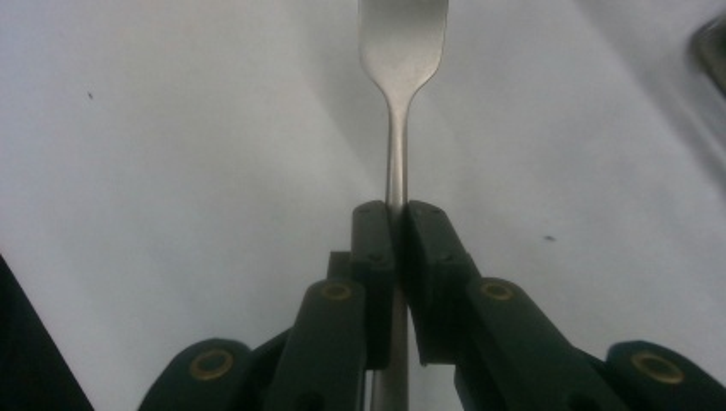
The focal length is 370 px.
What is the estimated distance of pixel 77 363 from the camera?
0.468 ft

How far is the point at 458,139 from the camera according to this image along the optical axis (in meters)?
0.142

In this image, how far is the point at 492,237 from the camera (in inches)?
5.55

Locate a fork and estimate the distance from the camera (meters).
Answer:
[399,52], 0.086 meters

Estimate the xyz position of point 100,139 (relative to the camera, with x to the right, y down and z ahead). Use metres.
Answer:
(-0.103, -0.026, 0.145)

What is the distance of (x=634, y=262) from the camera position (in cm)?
13.9

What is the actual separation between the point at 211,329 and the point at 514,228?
0.122m

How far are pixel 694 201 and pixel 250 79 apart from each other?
17.6 cm

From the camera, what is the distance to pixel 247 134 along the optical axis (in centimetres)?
14.4

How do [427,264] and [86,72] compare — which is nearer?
[427,264]

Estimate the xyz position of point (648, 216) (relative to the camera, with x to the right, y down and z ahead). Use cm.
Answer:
(10.8, 0.4, 14.0)

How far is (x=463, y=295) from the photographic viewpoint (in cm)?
7.1

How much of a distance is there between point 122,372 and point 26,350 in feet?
0.126

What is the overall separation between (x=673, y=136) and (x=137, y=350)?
0.221 metres

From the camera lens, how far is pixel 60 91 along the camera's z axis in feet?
0.479

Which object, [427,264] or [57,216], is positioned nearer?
[427,264]

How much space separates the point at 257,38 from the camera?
0.145 meters
